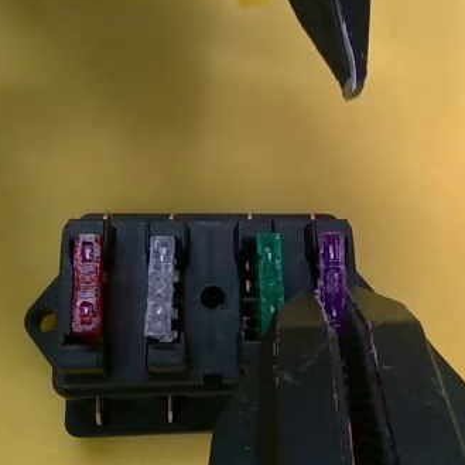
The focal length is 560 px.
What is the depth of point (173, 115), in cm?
14.7
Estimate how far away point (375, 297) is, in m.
0.101
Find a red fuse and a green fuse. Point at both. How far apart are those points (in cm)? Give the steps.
Red fuse: at (88, 243), depth: about 11.3 cm
Green fuse: at (270, 277), depth: about 11.3 cm
Difference in the image plane: about 3.8 cm
Depth difference = 11.3 - 11.3 = 0.0 cm
Straight-line distance = sqrt(difference in the image plane^2 + depth difference^2) = sqrt(3.8^2 + 0.0^2) = 3.8 cm
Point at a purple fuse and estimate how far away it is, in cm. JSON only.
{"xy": [332, 246], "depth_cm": 11.4}
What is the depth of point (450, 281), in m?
0.144
